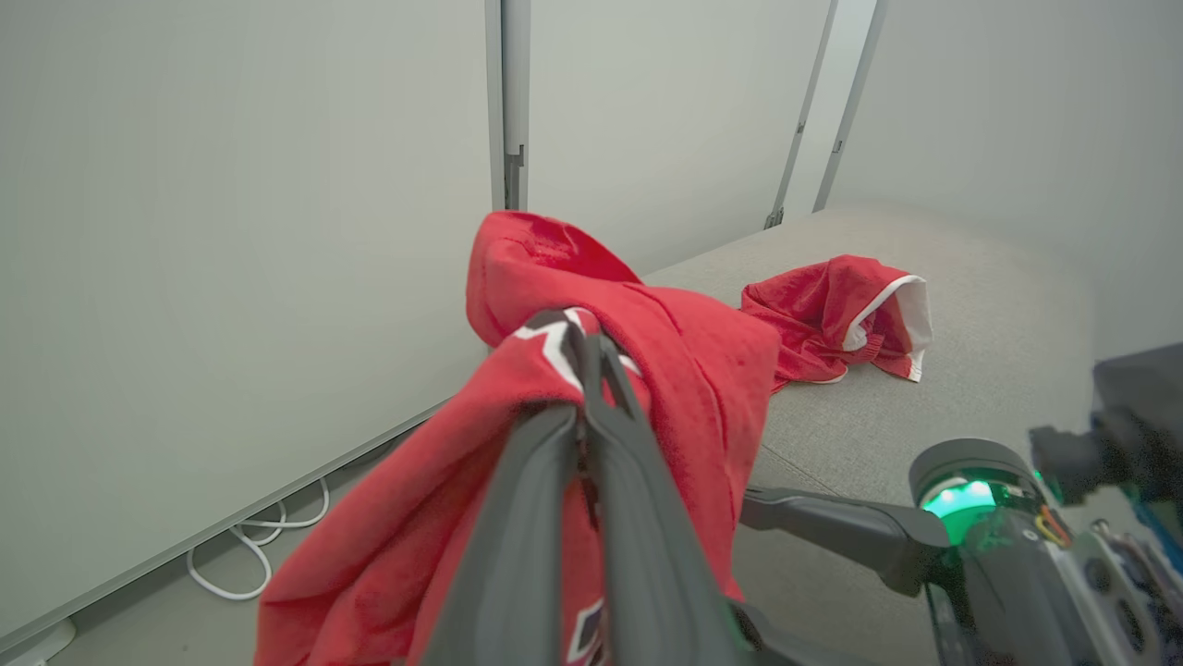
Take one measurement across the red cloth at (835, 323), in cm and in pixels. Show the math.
Actual size ≈ 12.3 cm
Edges: (831, 259), (840, 379)
Apparent size = √((840 − 831)² + (379 − 259)²) = 120 px
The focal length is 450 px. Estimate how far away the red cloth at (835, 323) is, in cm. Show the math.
Distance from the camera = focal length × actual size / apparent size = 450 × 12.3 / 120 = 46.1 cm
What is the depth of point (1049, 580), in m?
0.12
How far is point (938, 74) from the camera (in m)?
1.08
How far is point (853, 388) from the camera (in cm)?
45.1
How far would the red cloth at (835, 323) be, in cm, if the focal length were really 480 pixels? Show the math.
Distance from the camera = focal length × actual size / apparent size = 480 × 12.3 / 120 = 49.2 cm
